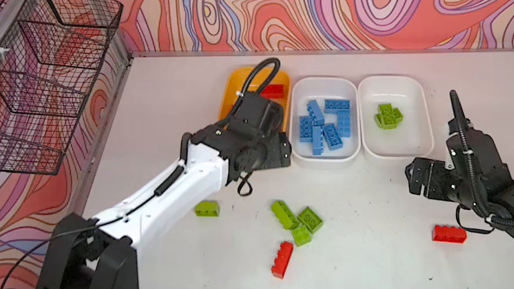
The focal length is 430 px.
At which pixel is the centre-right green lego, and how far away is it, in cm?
(391, 122), 103.8 cm
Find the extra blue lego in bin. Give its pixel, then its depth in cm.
(345, 118), 107.8 cm
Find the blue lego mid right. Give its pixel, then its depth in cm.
(331, 106), 108.8 cm
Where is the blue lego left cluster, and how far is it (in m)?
(305, 124), 1.051 m
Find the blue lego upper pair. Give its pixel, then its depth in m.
(316, 117), 1.064 m
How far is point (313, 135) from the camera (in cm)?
102.4
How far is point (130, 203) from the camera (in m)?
0.48
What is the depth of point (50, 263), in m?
0.44
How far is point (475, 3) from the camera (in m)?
1.17
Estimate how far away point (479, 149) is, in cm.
61.5
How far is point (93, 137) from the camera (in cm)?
110.8
